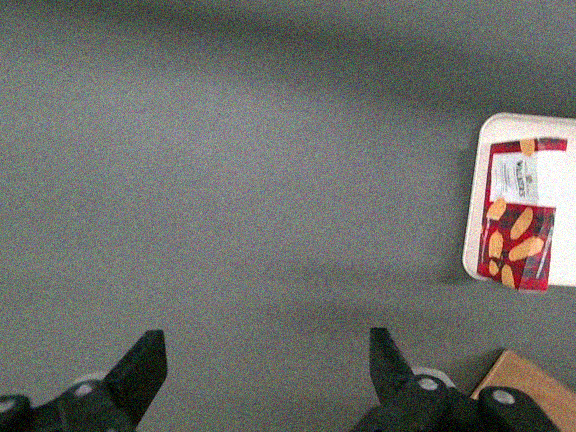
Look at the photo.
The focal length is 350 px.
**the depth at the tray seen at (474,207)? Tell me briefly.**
Roughly 56.0 centimetres.

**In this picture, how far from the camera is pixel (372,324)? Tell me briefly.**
About 57.9 centimetres.

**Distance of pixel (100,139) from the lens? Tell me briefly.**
53.6 centimetres, roughly.

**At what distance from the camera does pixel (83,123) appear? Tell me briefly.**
Maybe 53.3 centimetres.

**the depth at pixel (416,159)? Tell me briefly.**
55.0 centimetres from the camera.

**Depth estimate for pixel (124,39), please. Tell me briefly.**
About 52.1 centimetres from the camera.

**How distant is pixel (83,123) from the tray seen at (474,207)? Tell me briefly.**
Estimated: 62.9 centimetres.

